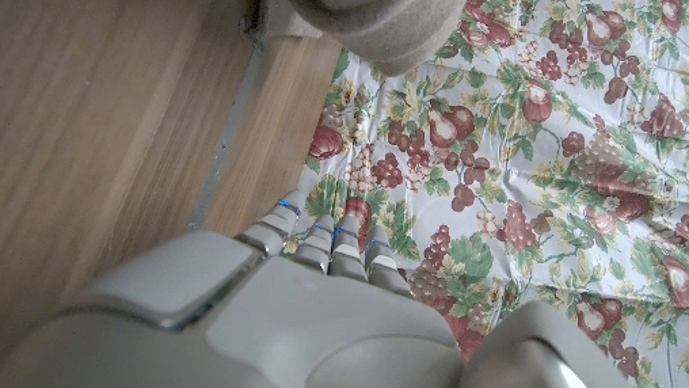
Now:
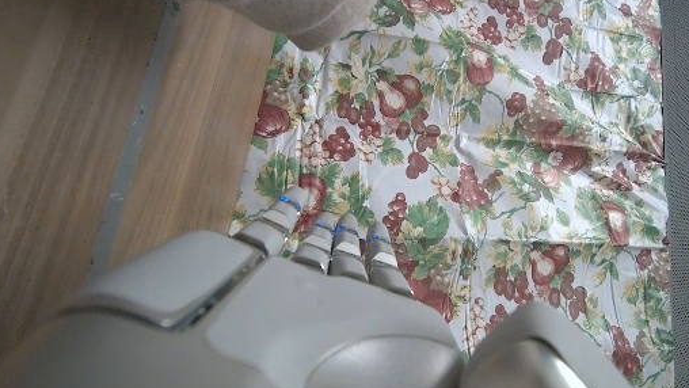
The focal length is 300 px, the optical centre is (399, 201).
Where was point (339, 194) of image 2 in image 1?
[384, 221]
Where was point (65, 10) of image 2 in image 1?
[178, 64]
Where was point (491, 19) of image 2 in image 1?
[551, 54]
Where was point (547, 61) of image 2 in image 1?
[609, 100]
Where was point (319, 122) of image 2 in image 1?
[370, 147]
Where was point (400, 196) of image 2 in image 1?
[444, 228]
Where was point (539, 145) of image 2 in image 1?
[594, 189]
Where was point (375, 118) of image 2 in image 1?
[424, 147]
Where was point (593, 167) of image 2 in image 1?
[654, 217]
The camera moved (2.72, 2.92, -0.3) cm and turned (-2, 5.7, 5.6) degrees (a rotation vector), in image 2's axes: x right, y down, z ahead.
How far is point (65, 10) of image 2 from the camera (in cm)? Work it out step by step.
In image 1: (178, 64)
Lens distortion: small, but non-square pixels can throw off triangulation
Depth by eye ~ 16.1 cm
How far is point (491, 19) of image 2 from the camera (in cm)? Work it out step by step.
In image 1: (551, 54)
Lens distortion: small, but non-square pixels can throw off triangulation
Depth by eye ~ 65.8 cm
